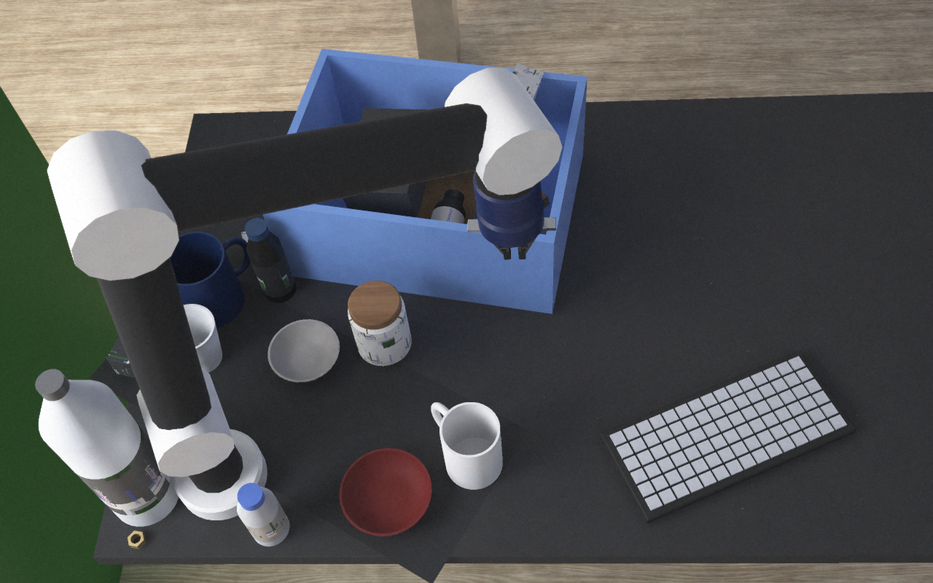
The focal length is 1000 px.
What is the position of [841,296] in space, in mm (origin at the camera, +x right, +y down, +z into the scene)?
(528, 7, 1409)

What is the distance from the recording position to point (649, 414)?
4.304ft

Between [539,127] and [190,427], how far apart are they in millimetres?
511

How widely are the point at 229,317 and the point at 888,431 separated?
0.909m

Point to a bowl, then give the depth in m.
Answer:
(303, 350), 1.408 m

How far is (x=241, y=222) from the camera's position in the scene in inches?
60.89

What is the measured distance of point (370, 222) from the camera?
1.326 meters

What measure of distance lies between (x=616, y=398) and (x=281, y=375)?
453 millimetres

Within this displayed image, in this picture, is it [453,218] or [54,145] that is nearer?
[453,218]

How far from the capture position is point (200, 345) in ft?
4.366

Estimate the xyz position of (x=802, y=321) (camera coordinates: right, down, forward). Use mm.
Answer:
(467, 42, 1390)

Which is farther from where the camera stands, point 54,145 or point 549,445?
point 54,145

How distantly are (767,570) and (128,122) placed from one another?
2.037 m

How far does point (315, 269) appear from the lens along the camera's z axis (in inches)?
57.28

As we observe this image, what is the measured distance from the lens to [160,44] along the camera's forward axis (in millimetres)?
2989

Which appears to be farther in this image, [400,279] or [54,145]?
[54,145]

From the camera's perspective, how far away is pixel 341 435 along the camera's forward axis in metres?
1.337

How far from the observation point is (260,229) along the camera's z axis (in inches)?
52.89

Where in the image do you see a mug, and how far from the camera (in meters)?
(200, 264), 1.457 meters
